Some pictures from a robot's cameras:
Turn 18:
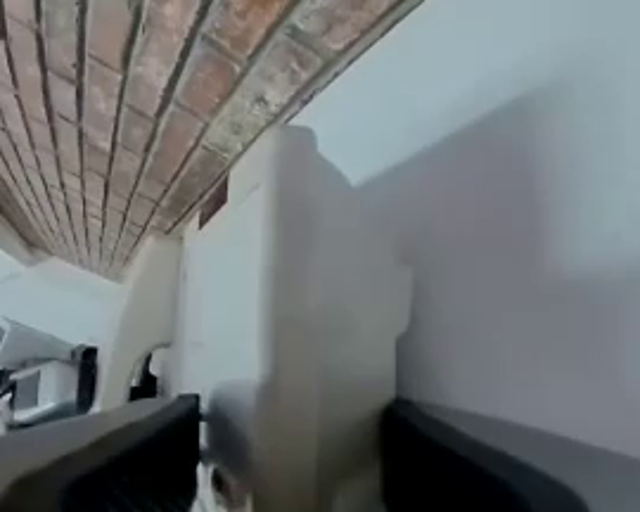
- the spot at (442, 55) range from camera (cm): 20
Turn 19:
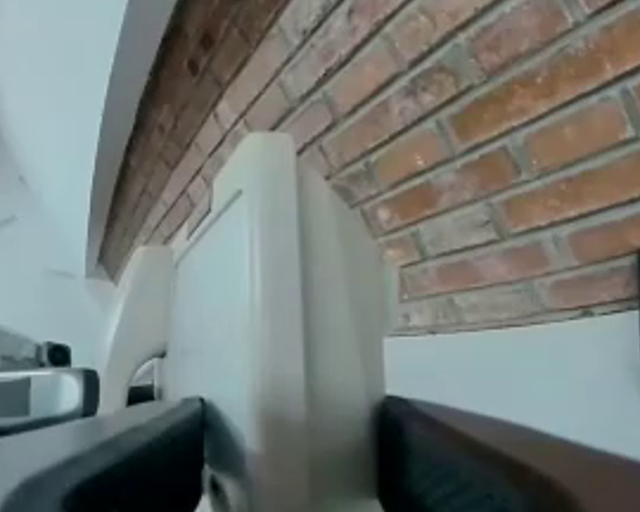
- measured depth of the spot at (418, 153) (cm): 44
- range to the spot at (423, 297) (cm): 57
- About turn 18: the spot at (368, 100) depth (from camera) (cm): 26
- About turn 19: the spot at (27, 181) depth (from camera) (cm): 221
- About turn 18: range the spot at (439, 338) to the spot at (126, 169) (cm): 63
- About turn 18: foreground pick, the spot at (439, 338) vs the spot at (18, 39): spot at (439, 338)
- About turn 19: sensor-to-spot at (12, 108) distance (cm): 133
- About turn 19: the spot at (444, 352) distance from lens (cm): 55
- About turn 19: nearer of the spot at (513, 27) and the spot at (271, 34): spot at (513, 27)
